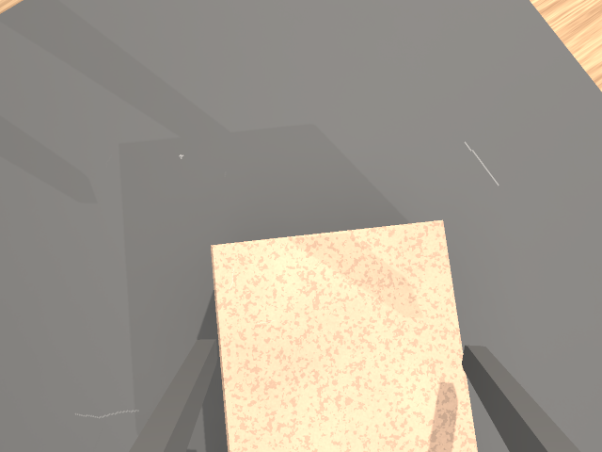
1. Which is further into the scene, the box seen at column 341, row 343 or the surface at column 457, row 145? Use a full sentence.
In terms of distance to the camera, between the box seen at column 341, row 343 and the surface at column 457, row 145 the larger belongs to the surface at column 457, row 145.
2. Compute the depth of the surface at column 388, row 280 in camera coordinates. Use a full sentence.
Relative to the camera, the surface at column 388, row 280 sits at a depth of 11.4 cm.
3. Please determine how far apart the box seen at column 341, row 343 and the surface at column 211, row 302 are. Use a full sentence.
Taking depth into account, the box seen at column 341, row 343 and the surface at column 211, row 302 are 5.7 cm apart.
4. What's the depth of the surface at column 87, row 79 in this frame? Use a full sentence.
From where the picture was taken, the surface at column 87, row 79 is about 15.0 cm away.
